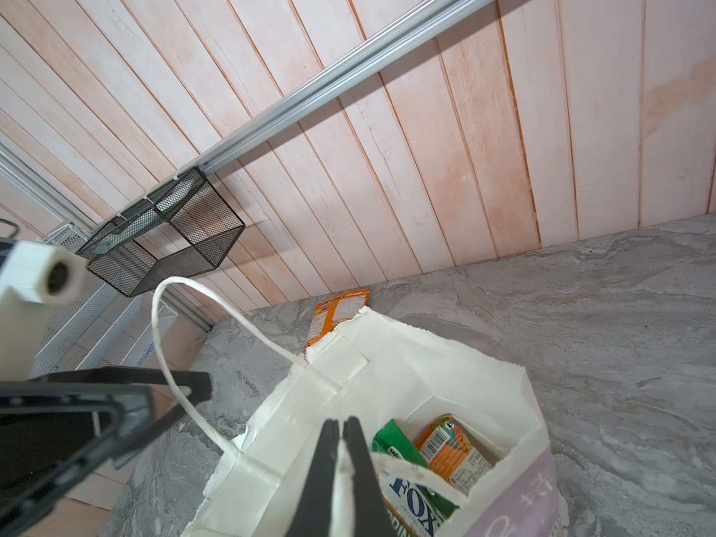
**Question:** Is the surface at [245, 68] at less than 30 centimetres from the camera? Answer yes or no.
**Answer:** No

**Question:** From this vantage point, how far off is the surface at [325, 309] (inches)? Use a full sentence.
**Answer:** The surface at [325, 309] sits 25.8 inches from the camera.

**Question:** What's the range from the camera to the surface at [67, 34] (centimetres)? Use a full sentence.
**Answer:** Seen from the camera, the surface at [67, 34] lies at a depth of 44.4 centimetres.

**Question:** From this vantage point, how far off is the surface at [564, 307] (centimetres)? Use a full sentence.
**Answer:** The surface at [564, 307] appears at a camera distance of 43.7 centimetres.

